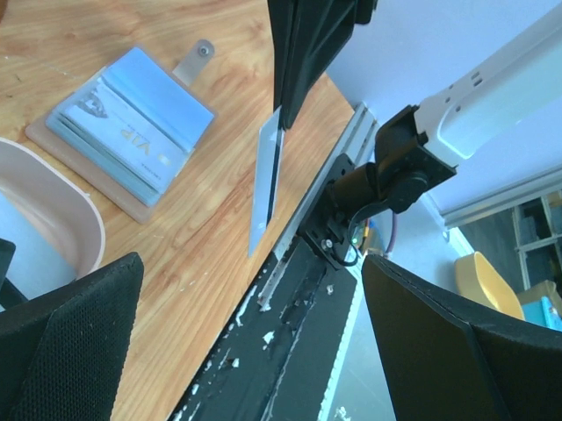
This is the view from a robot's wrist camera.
Between point [330, 210] and point [471, 314], the one lying at greater depth is point [330, 210].
In camera coordinates, point [385, 51] has a depth of 67.6cm.
From the lens, point [161, 207] is about 30.6cm away.
The depth of point [370, 187] is 44.7cm.
